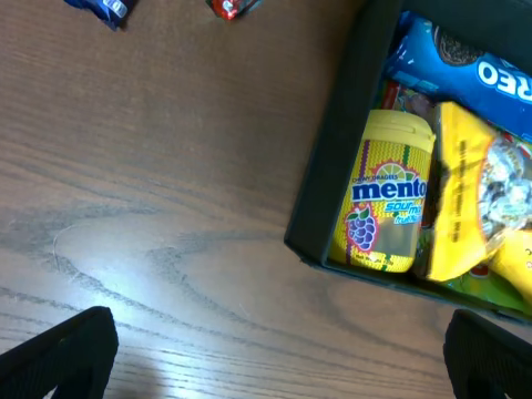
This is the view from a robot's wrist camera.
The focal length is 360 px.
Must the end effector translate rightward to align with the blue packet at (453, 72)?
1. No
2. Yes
2.
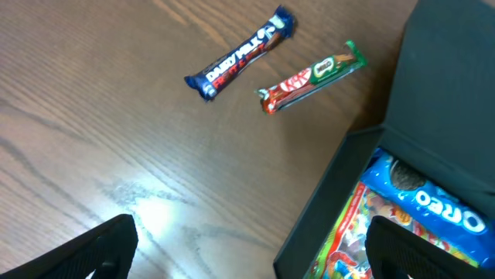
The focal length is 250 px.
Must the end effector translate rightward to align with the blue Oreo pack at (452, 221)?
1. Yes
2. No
1.
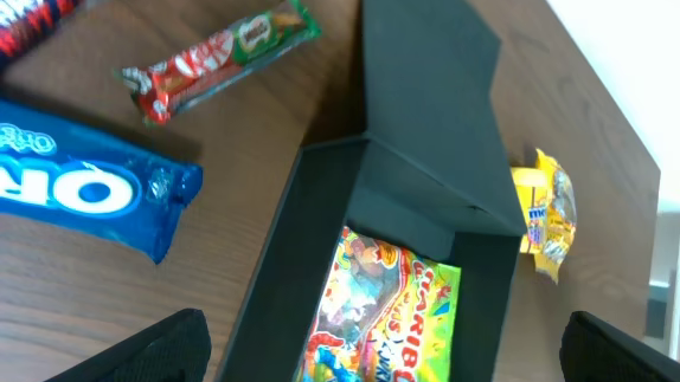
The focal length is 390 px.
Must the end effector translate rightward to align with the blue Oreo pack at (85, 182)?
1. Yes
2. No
2.
